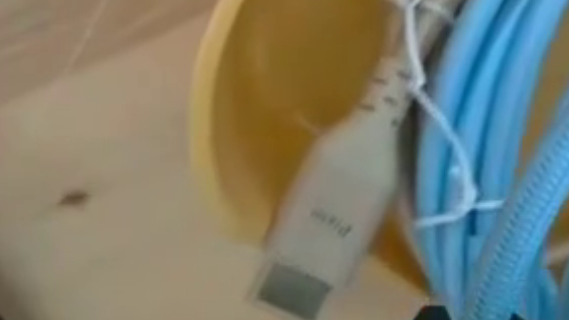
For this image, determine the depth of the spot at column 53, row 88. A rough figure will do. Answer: Roughly 178 millimeters.
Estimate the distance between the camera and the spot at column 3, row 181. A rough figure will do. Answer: Roughly 183 millimeters.
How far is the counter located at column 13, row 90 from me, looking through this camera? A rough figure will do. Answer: Roughly 177 millimeters.
